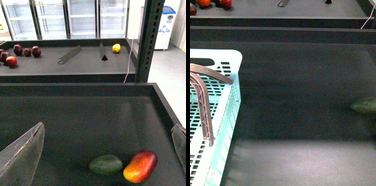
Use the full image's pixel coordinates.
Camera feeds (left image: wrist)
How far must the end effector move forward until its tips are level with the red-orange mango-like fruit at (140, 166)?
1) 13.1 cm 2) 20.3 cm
2)
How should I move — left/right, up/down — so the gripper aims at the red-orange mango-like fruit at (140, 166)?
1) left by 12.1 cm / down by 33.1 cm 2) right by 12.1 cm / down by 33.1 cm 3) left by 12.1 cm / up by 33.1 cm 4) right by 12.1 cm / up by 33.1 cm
2)
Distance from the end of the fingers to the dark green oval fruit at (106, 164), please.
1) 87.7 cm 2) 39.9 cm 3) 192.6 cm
2)
